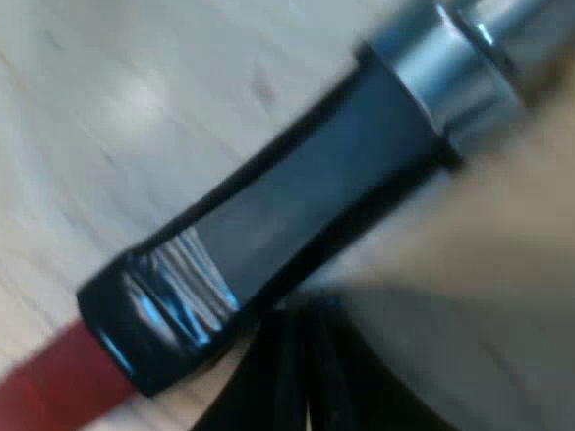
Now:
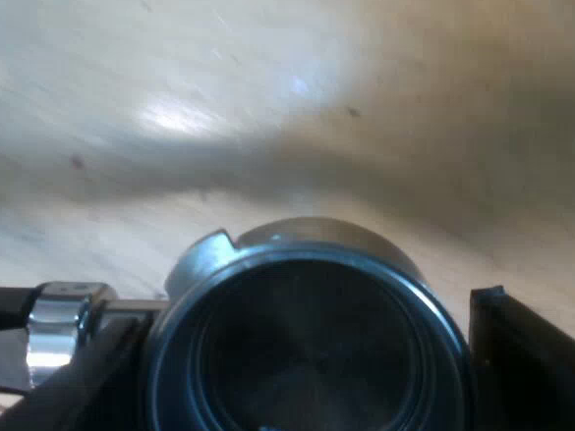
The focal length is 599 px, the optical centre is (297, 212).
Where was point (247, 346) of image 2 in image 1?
out of view
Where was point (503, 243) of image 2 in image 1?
out of view
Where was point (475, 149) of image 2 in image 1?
out of view
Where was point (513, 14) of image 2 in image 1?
out of view
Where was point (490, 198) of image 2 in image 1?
out of view
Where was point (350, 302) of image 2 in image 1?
out of view
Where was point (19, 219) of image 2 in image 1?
[165, 210]
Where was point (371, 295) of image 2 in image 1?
out of view
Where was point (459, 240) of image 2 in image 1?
out of view
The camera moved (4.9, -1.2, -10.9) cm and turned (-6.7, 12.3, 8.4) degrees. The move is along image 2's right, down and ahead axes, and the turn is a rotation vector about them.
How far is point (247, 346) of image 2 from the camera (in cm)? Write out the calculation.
Same point in image 1: out of view, so can't triangulate
Estimated depth ≈ 12.4 cm
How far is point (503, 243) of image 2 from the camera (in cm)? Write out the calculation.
Same point in image 1: out of view, so can't triangulate
Estimated depth ≈ 20.9 cm
